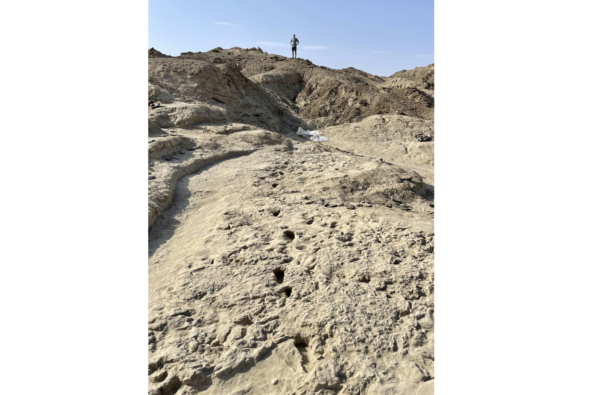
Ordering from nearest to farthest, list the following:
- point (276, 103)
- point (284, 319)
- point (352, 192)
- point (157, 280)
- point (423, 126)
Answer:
point (284, 319) < point (157, 280) < point (352, 192) < point (423, 126) < point (276, 103)

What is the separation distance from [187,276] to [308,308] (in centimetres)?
105

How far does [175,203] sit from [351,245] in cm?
264

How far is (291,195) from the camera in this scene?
4.73 meters

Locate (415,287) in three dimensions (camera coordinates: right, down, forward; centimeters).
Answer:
(88, 66, 277)

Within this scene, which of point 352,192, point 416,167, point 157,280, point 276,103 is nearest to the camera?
point 157,280

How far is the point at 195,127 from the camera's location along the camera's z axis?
30.0 feet

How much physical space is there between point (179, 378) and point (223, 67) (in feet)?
40.9

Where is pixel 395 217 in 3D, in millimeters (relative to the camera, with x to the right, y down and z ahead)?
(1084, 224, 4112)

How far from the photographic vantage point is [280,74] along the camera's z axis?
15.9m

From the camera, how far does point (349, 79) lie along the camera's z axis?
1660cm

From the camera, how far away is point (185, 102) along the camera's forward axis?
33.5ft

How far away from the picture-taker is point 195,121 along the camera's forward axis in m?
9.26

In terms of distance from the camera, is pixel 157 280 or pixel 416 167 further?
pixel 416 167

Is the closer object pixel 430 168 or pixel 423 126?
pixel 430 168

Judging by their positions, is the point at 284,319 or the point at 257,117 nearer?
the point at 284,319

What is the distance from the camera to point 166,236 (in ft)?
13.0

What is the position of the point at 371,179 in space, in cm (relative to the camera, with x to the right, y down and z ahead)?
(107, -26, 539)

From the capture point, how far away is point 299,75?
16324 mm

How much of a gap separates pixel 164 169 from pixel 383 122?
26.0 feet

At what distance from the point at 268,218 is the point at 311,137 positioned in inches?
321

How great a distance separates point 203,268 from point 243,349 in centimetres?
104

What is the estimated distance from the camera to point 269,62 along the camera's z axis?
721 inches
